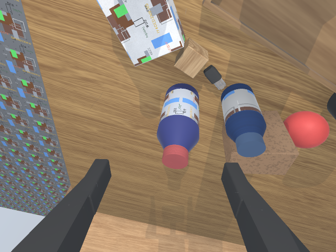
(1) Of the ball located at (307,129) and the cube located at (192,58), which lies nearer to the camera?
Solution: Going with the cube.
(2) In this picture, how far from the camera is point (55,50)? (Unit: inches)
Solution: Maybe 9.8in.
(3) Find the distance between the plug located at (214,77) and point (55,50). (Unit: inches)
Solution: 9.2in or so.
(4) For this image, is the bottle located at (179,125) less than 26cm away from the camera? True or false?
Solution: True
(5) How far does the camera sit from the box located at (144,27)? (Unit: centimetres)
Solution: The depth is 17.8cm.
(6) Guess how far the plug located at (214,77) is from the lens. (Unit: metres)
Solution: That's 0.235m.
